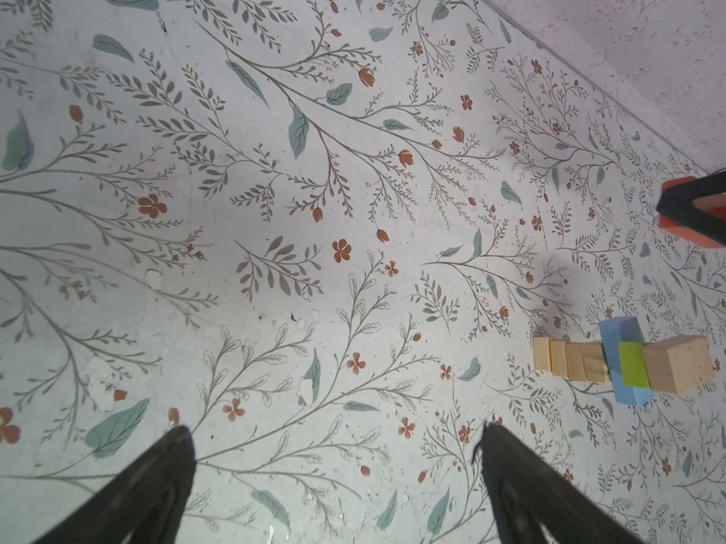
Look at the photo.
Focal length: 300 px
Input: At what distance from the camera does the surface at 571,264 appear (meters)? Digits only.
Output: 0.364
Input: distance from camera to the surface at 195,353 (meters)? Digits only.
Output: 0.180
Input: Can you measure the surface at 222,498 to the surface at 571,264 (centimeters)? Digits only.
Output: 39.1
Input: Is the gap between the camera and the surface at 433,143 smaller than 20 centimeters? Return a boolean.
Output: False
